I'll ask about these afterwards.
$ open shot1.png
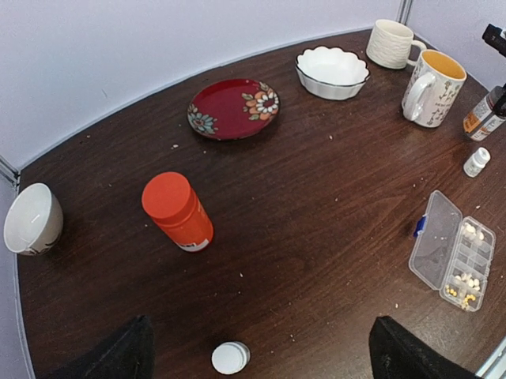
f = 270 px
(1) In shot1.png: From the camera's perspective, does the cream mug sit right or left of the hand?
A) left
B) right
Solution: B
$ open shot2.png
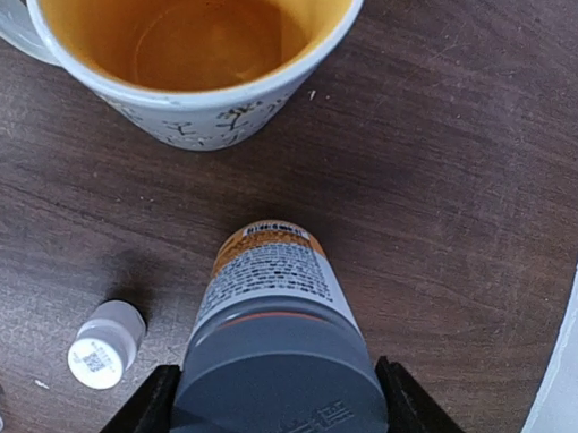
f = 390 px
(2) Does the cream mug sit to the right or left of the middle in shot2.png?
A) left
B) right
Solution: A
